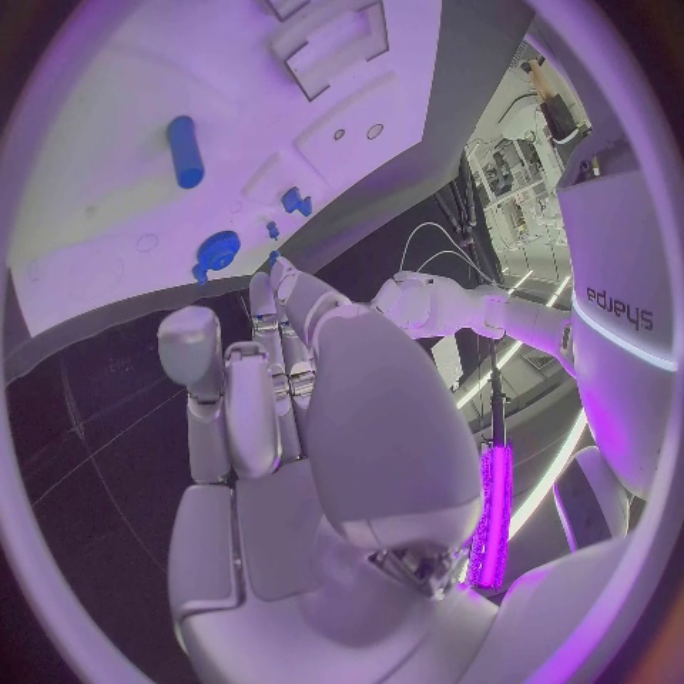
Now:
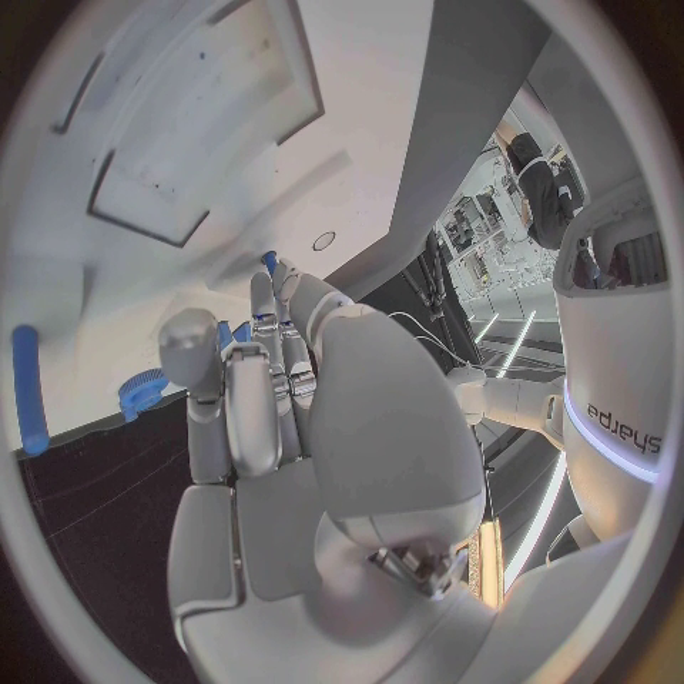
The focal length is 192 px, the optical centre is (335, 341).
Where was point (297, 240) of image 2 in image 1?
[357, 126]
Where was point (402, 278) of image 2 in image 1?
[434, 202]
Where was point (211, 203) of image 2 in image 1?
[330, 81]
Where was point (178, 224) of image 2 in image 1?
[312, 87]
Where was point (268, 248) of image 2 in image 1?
[339, 127]
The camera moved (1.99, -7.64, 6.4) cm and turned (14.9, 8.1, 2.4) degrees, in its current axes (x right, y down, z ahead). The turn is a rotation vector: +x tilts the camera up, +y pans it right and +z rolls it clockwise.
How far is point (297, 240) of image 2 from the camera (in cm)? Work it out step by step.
Same point in image 1: (357, 126)
Lens distortion: too large to triangulate
Depth by eye ≈ 13.3 cm
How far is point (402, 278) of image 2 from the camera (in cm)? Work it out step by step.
Same point in image 1: (434, 202)
Lens distortion: too large to triangulate
Depth by eye ≈ 69.9 cm
